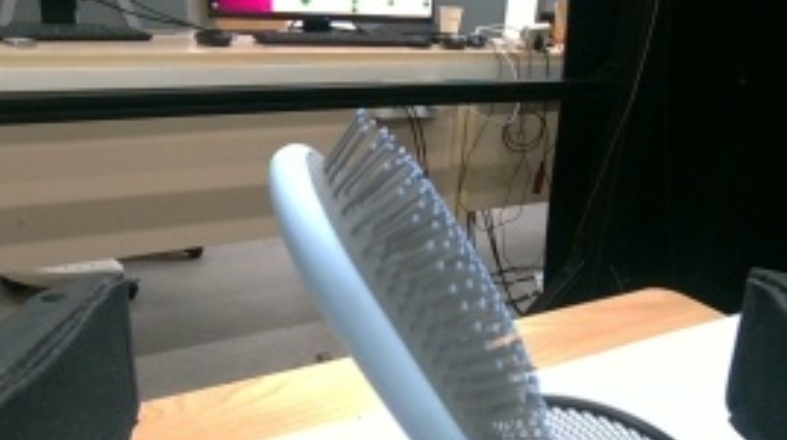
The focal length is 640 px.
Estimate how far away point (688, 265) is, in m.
1.526
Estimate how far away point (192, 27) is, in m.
1.648
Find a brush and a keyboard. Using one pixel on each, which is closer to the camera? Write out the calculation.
Brush: at (386, 256), depth ≈ 16.2 cm
Keyboard: at (113, 30), depth ≈ 142.6 cm
Compare the depths: 16.2 < 142.6
Closer: brush
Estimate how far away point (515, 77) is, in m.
1.546
